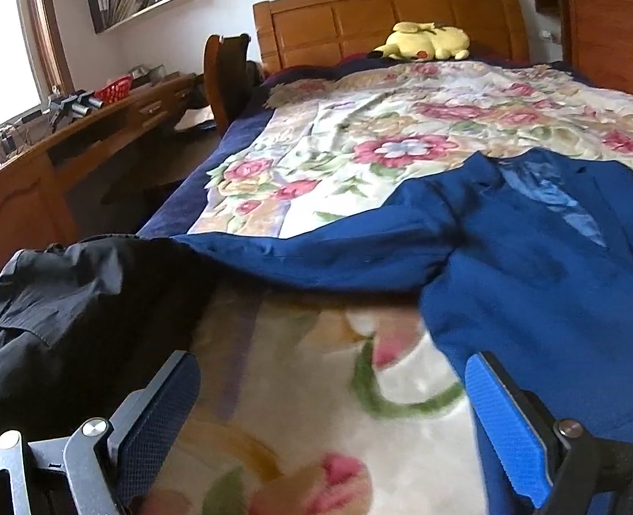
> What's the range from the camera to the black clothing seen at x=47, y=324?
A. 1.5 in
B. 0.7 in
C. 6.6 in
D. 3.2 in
C.
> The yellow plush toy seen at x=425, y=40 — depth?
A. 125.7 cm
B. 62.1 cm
A.
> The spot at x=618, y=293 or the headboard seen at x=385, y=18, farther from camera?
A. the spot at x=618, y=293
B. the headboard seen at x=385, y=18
B.
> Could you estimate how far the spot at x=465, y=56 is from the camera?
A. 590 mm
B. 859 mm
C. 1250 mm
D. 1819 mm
C.
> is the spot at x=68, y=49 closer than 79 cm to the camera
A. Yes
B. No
B.
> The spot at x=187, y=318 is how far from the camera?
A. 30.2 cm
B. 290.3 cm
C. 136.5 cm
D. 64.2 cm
A.
